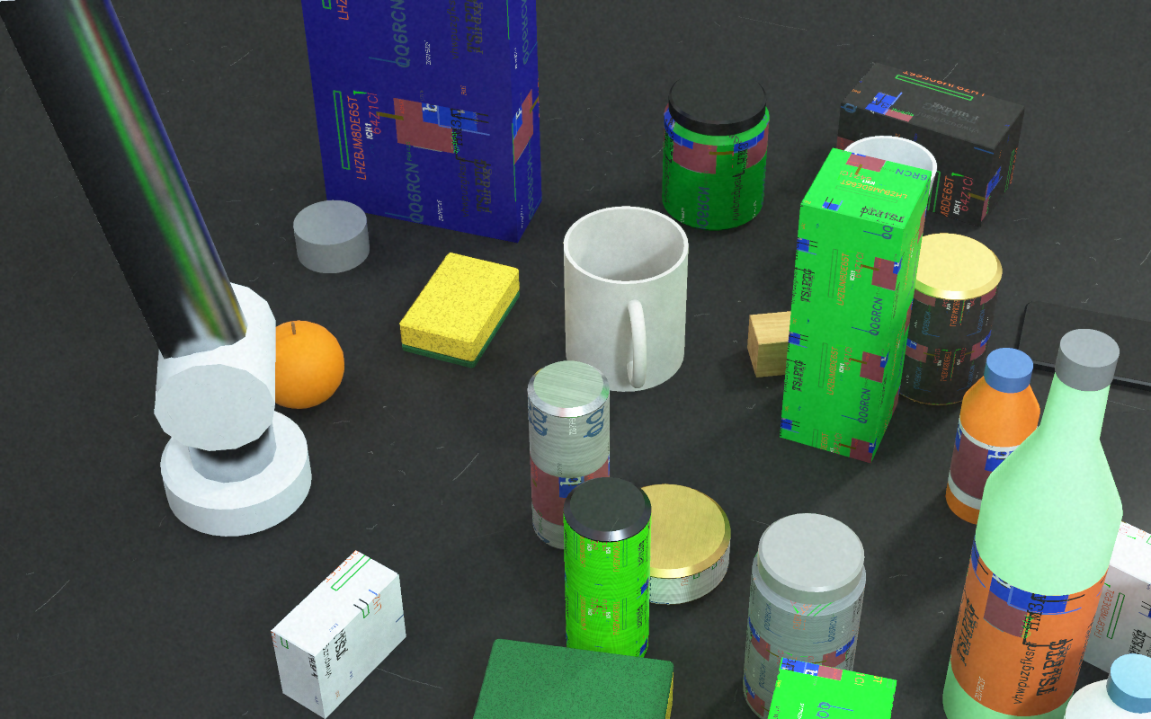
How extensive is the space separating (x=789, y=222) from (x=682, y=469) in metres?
0.304

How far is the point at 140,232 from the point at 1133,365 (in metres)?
0.736

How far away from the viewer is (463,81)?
139.5 centimetres

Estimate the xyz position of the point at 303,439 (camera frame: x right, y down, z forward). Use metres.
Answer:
(-0.192, 0.056, 1.272)

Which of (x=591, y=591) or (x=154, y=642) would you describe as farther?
(x=154, y=642)

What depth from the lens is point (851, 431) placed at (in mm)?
1280

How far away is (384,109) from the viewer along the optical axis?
1.438 metres

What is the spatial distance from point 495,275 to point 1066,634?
55.8 centimetres

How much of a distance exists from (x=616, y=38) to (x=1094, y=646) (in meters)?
0.808

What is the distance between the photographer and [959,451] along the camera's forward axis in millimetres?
1223

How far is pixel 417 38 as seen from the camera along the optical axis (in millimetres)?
1382

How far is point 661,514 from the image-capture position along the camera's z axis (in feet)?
3.971

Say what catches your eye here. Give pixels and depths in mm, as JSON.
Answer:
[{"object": "jar", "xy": [715, 149], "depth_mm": 1433}, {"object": "cylinder", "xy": [331, 236], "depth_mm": 1448}]

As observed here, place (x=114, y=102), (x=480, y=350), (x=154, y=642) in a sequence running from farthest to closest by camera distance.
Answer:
(x=480, y=350) > (x=154, y=642) > (x=114, y=102)

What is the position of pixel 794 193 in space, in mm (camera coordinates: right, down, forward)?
(186, -141, 1533)

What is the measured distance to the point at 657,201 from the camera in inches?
60.09

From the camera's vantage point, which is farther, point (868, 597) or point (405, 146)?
point (405, 146)

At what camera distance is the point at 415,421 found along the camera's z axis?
52.40 inches
